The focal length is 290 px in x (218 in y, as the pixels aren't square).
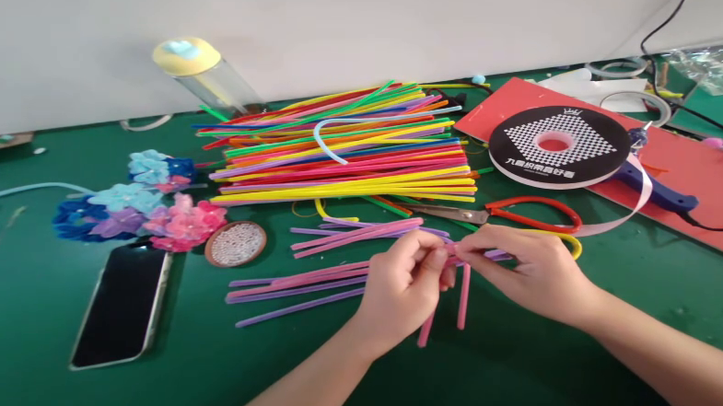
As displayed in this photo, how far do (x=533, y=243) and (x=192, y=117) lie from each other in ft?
2.015

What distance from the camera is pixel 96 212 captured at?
37.9 cm

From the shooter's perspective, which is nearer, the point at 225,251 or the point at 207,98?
the point at 225,251

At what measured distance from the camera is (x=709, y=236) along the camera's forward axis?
0.834 ft

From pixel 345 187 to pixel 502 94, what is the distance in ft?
0.954

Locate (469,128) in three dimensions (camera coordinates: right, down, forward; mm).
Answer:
(150, -137, 367)

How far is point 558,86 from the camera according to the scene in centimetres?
35.7

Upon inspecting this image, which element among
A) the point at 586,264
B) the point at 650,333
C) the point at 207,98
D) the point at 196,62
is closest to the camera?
the point at 650,333

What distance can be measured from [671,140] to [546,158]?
0.578 feet

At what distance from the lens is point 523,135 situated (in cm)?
32.0

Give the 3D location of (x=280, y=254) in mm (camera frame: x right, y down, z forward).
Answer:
(-90, 76, 372)

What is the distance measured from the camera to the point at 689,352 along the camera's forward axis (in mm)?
177

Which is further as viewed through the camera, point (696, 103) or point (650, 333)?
point (696, 103)

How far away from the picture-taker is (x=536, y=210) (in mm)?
310

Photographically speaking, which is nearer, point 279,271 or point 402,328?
point 402,328

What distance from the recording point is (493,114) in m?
0.363

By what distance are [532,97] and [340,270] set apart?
1.301 ft

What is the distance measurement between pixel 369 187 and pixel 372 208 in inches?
1.59

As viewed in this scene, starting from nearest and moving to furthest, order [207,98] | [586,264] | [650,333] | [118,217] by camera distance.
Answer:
[650,333]
[586,264]
[118,217]
[207,98]

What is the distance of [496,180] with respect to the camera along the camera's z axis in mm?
347

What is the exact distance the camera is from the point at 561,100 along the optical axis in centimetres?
34.5

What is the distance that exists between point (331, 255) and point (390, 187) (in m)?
0.121

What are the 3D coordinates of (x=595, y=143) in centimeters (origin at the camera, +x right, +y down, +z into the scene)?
(26.5, -8.7, 27.9)
